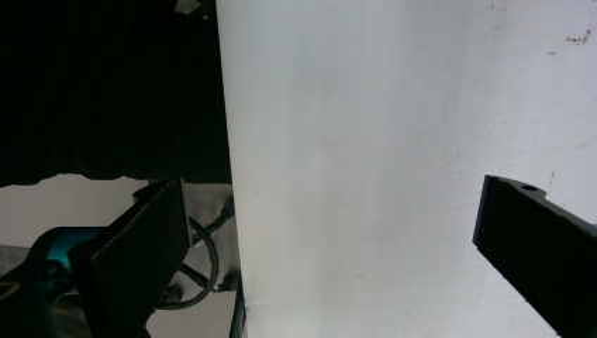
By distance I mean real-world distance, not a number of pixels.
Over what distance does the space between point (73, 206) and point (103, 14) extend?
90.7 centimetres

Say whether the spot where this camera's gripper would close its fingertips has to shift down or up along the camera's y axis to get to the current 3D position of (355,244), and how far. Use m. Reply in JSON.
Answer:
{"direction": "down", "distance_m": 0.053}

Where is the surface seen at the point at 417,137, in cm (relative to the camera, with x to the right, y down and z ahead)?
(8.6, -2.2, 21.9)

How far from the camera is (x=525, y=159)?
21.8 cm

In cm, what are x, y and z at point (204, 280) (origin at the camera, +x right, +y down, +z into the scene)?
(-27.0, 32.6, 88.2)

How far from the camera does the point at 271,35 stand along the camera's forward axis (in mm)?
209

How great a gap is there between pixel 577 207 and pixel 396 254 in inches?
5.34

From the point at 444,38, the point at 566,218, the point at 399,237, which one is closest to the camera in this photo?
the point at 566,218

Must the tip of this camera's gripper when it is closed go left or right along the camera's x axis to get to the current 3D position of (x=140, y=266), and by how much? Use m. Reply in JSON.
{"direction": "left", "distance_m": 0.047}

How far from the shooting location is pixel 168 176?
0.365 m

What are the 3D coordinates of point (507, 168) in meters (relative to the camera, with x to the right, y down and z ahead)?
(0.152, 0.000, 0.221)

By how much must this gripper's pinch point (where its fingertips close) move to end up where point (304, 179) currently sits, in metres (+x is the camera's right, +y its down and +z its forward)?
(-0.004, 0.002, 0.119)

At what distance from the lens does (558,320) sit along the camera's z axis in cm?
7.0

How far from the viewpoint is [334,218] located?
237mm

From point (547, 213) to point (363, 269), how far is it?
0.189m

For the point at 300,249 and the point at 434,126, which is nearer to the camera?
the point at 434,126

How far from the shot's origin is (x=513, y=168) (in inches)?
8.67

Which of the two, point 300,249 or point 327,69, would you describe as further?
point 300,249

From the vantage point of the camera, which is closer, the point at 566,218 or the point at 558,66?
the point at 566,218

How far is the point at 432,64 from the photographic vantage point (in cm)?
20.7

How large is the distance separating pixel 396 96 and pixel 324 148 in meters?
0.062

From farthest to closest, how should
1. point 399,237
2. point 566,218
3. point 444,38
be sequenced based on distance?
point 399,237, point 444,38, point 566,218

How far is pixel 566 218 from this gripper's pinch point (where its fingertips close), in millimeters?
68

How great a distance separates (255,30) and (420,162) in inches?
5.89

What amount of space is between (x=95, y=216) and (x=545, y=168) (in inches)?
44.98

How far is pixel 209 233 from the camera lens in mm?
838

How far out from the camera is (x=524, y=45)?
0.201 m
